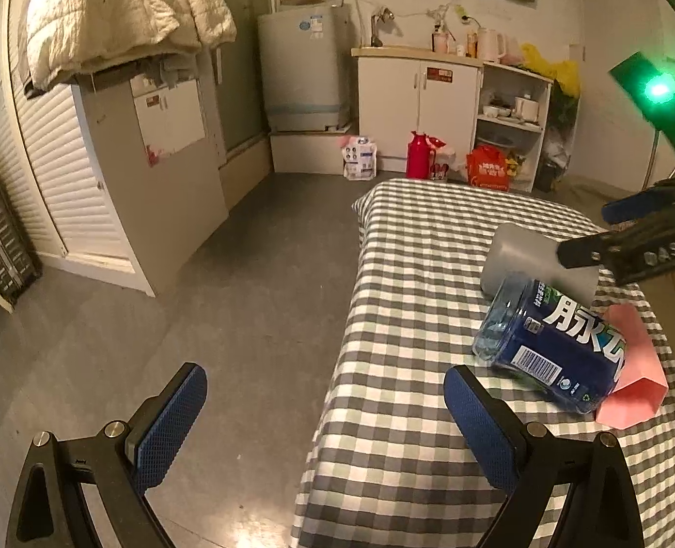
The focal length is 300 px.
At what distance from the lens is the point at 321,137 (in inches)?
65.39

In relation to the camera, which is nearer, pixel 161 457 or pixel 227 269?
pixel 161 457

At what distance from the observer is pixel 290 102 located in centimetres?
155.7

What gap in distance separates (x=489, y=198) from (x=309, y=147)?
1520 millimetres

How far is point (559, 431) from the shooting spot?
5.83 inches

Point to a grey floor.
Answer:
[248,290]

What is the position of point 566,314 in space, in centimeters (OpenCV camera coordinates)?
(14.9, 2.5, 15.0)

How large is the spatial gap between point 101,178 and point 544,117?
2293mm

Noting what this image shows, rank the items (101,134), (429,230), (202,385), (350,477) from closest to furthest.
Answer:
(202,385), (350,477), (429,230), (101,134)

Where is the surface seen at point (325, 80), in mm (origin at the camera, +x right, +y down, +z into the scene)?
(-54, -1094, 1429)

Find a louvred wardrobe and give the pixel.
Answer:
(69, 175)

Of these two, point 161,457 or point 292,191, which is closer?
point 161,457

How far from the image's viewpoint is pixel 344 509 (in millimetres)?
130

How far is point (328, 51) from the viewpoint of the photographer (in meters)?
1.30

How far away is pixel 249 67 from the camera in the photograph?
1.38m

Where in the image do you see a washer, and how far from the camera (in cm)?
(303, 72), 141.4 cm

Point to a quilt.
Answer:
(117, 9)

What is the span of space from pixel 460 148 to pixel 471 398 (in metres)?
1.86

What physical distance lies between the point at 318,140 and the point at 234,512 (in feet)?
5.91

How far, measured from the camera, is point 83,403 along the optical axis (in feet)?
2.06

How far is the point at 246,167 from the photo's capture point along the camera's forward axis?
5.174ft
